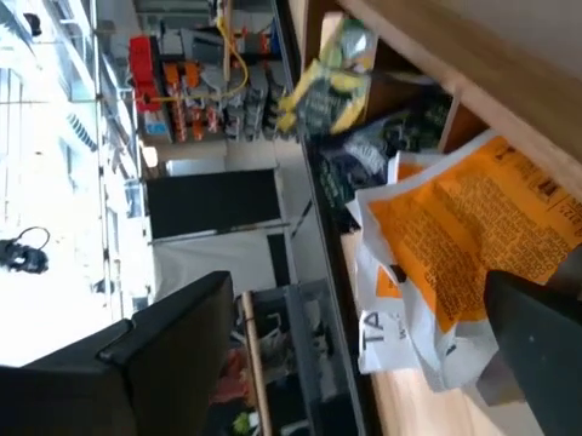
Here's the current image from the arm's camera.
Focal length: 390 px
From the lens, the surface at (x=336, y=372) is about 2755 millimetres away.
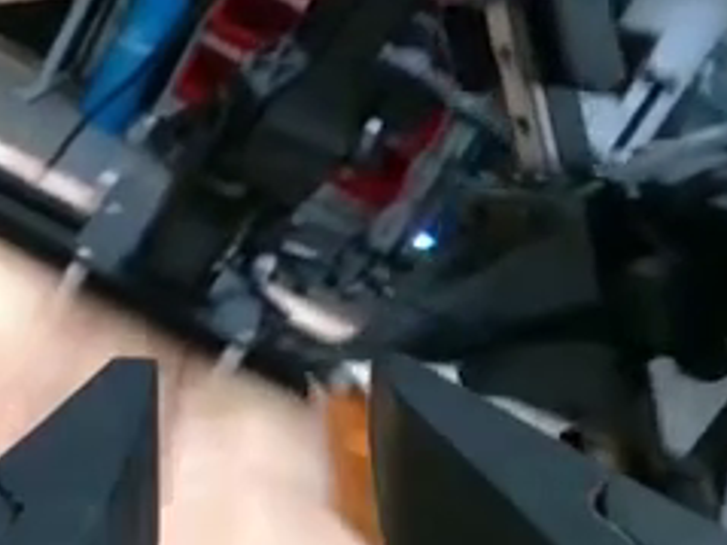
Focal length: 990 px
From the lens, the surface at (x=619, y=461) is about 301 millimetres away.
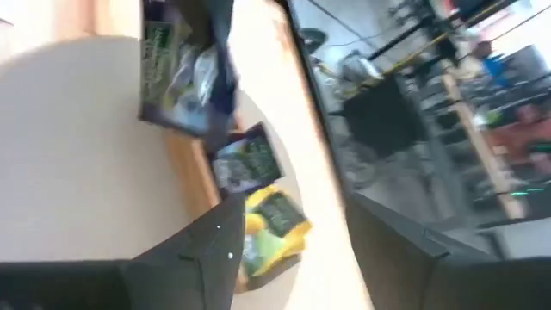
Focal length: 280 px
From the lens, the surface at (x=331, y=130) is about 555 millimetres away.
